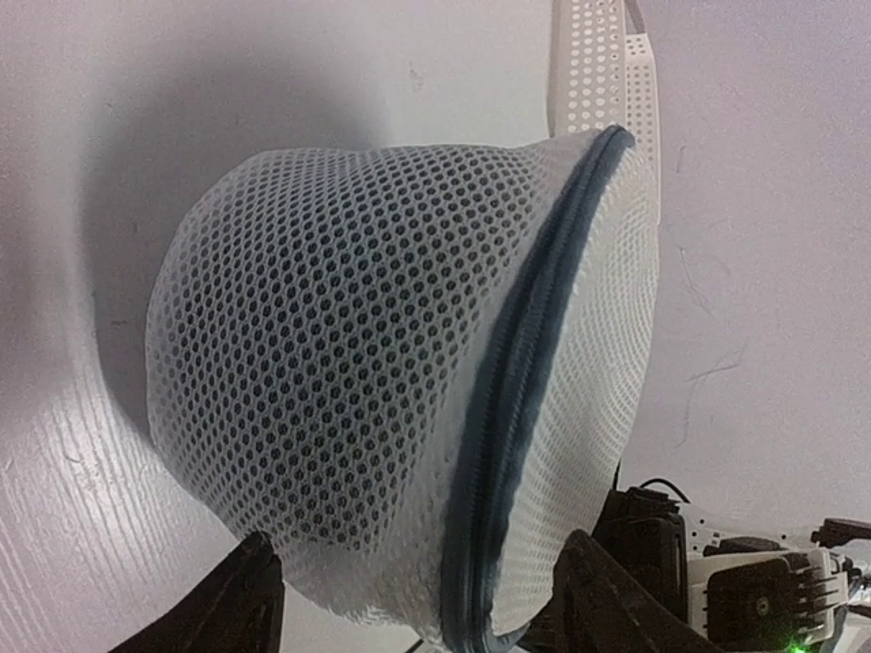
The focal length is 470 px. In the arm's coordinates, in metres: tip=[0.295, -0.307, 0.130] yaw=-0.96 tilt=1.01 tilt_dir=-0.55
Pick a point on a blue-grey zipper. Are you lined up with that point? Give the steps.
Blue-grey zipper: at (515, 367)
Going straight down, the gripper lands at: (419, 558)
Error right in the picture ≈ 0.009 m
Error up in the picture ≈ 0.044 m
Picture right, in the arm's axes = (cos(yaw), sin(yaw)) = (cos(-0.96), sin(-0.96)) = (0.574, -0.819)
Picture up, in the arm's axes = (-sin(yaw), cos(yaw)) = (0.819, 0.574)
Move = error right × picture right + error up × picture up = 0.009 × (0.574, -0.819) + 0.044 × (0.819, 0.574) = (0.041, 0.018) m
Target = tip + move = (0.295, -0.307) + (0.041, 0.018) = (0.336, -0.289) m
Distance to move = √(0.041² + 0.018²) = 0.045 m
Lined up (within 0.02 m)? 0.045 ≥ 0.02, so no
